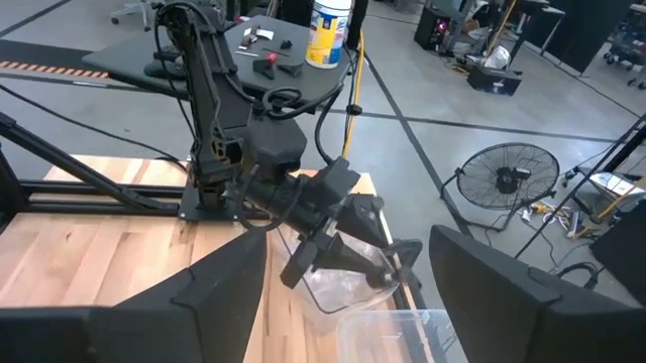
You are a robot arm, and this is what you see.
* **measured depth of the surface at 642,167:** 2.9 m
* **real distance the surface at 75,292 to the surface at 59,75:** 2.8 m
* **distance between the surface at 624,33 and the surface at 345,327:** 7.3 m
* **closer one (the surface at 527,80, the surface at 75,292):** the surface at 75,292
